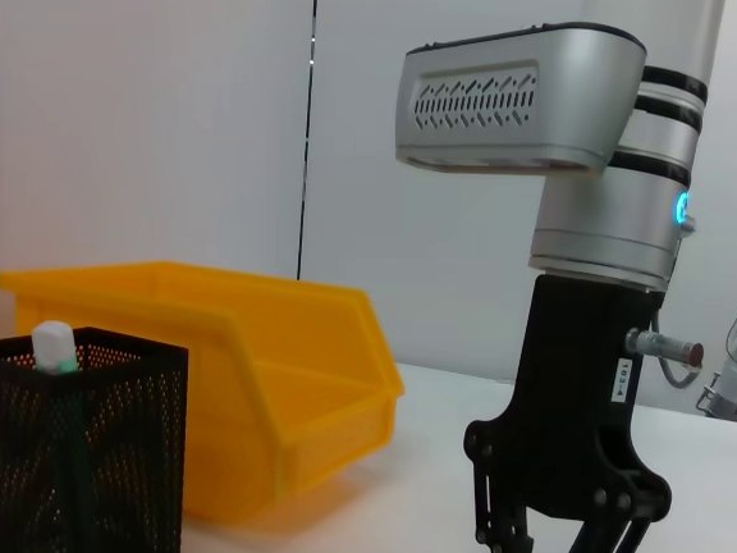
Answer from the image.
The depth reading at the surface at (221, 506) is 417 mm.
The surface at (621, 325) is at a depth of 264 mm.
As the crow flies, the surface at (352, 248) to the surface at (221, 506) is 476 mm.
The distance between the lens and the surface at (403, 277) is 844 mm.
